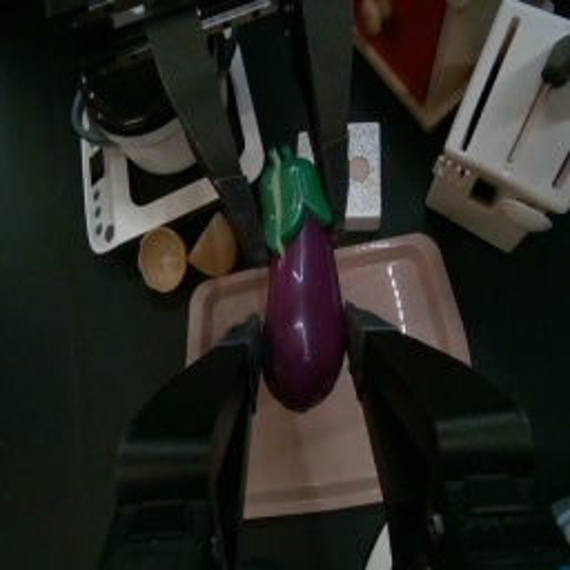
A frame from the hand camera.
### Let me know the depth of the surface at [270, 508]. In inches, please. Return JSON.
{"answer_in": 11.1}

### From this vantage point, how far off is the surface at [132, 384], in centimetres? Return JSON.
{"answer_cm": 32.5}

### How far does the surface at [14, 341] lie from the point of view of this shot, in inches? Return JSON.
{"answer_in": 14.2}

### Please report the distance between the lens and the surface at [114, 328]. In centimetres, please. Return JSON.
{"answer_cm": 34.3}

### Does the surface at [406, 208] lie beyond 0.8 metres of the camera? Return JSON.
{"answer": false}

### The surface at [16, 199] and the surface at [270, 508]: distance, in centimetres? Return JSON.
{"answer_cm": 39.7}

